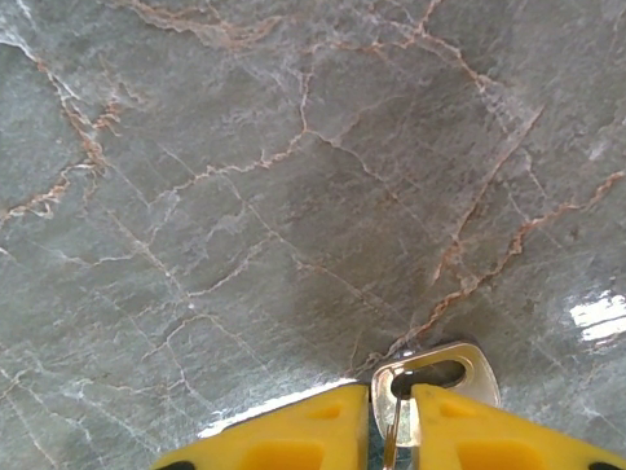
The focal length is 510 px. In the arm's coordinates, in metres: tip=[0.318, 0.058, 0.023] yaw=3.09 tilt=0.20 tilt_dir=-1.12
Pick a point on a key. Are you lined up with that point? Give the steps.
Key: at (439, 374)
Where the gripper would land: (394, 385)
Error right in the picture ≈ 0.009 m
Error up in the picture ≈ 0.002 m
Picture right, in the arm's axes = (cos(yaw), sin(yaw)) = (cos(3.09), sin(3.09)) = (-0.999, 0.052)
Picture up, in the arm's axes = (-sin(yaw), cos(yaw)) = (-0.052, -0.999)
Move = error right × picture right + error up × picture up = 0.009 × (-0.999, 0.052) + 0.002 × (-0.052, -0.999) = (-0.009, -0.002) m
New position = tip + move = (0.318, 0.058) + (-0.009, -0.002) = (0.309, 0.056) m
Distance to move = √((-0.009)² + (-0.002)²) = 0.009 m
Lined up (within 0.02 m)? 0.009 < 0.02, so yes
